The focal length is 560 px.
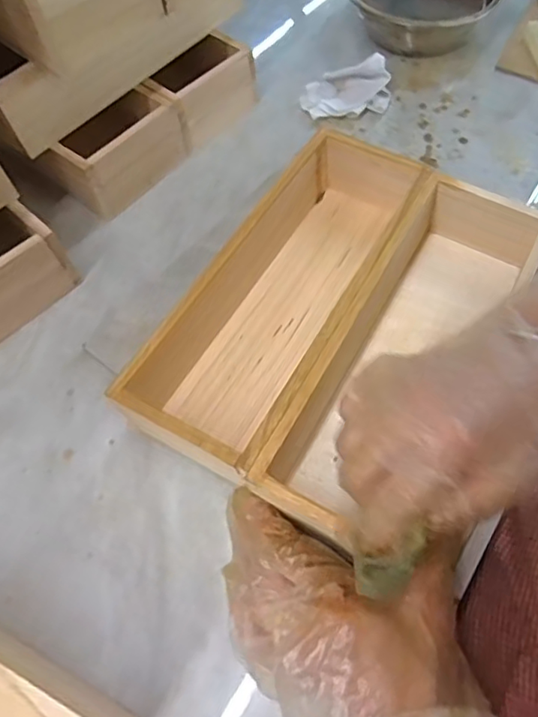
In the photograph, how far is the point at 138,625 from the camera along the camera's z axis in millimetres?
370

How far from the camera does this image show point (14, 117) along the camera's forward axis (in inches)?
16.94

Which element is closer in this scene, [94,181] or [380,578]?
[380,578]

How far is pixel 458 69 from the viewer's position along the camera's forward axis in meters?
0.57

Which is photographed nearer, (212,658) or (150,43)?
(212,658)

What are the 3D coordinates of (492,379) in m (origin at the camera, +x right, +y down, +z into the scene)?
(0.097, 0.008, 0.237)

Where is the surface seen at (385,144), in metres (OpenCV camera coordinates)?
(0.115, -0.213, 0.526)

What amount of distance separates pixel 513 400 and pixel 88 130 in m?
0.43

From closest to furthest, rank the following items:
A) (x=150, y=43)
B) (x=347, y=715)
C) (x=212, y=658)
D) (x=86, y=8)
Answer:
(x=347, y=715) → (x=212, y=658) → (x=86, y=8) → (x=150, y=43)

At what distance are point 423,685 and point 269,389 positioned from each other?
7.83 inches

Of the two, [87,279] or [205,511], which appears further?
[87,279]

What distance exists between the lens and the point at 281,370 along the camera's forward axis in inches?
16.49

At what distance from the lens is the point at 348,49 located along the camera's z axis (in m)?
0.60

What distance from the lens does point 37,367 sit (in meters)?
0.45

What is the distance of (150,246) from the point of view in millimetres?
498

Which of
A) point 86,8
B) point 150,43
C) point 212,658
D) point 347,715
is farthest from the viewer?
point 150,43

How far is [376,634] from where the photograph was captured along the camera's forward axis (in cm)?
29.4

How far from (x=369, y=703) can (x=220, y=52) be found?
54.0 centimetres

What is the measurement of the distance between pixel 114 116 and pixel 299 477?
356 millimetres

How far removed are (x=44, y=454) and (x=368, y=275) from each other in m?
0.25

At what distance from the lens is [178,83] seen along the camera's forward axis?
1.884ft

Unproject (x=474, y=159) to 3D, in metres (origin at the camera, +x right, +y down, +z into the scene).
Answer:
(0.201, -0.195, 0.510)

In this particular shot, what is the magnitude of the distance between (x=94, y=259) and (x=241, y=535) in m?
0.28
